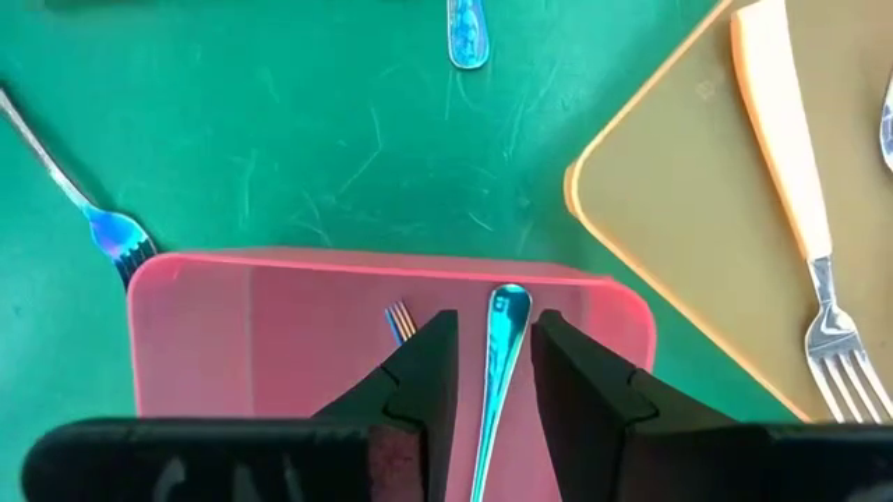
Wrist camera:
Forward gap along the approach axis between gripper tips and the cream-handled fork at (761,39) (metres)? 0.102m
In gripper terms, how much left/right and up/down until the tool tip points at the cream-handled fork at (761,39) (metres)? 0.112m to the right, 0.073m up
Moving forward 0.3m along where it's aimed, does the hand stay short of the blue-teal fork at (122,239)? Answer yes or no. no
